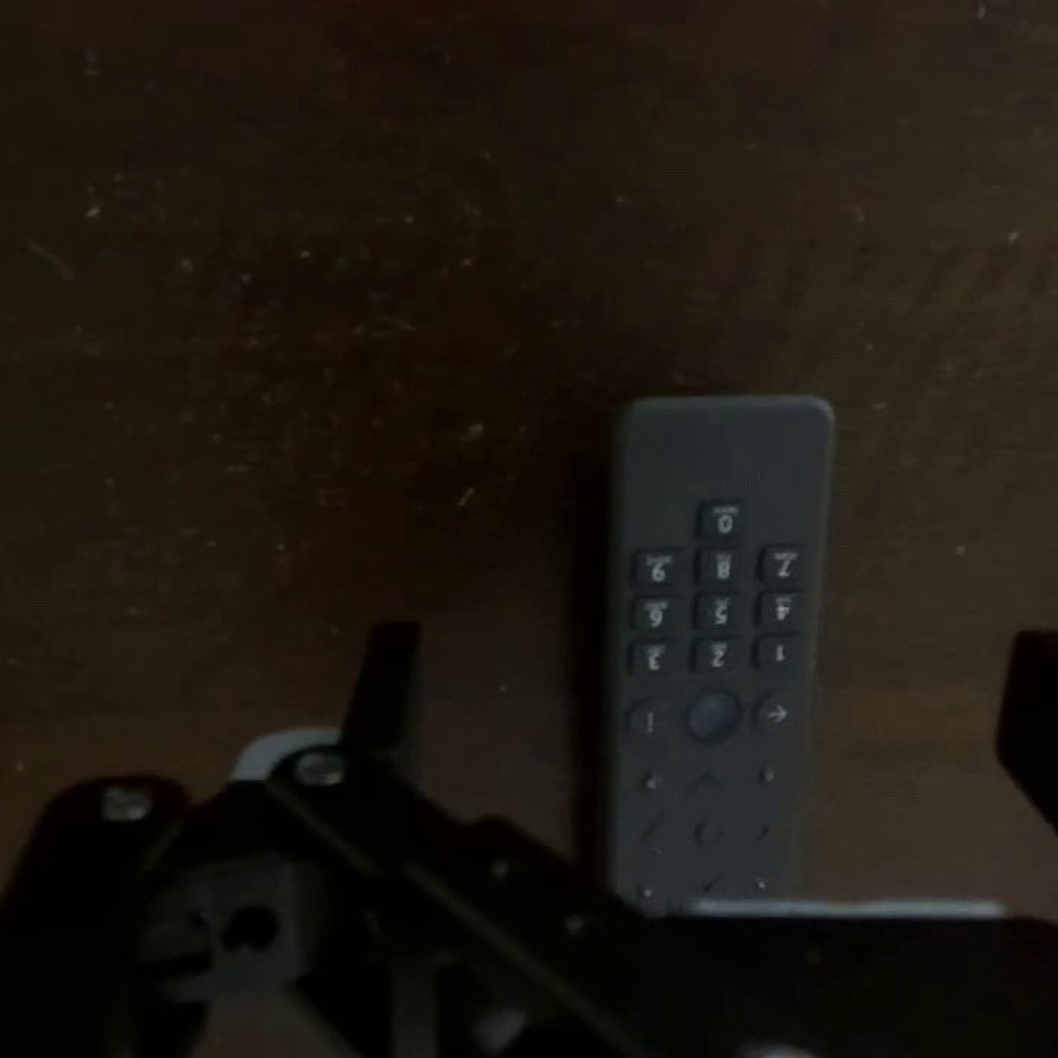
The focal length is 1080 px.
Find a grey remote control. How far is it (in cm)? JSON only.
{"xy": [723, 457], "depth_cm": 21.4}
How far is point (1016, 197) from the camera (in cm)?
24.0
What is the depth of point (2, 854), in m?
0.24
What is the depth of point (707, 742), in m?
0.23
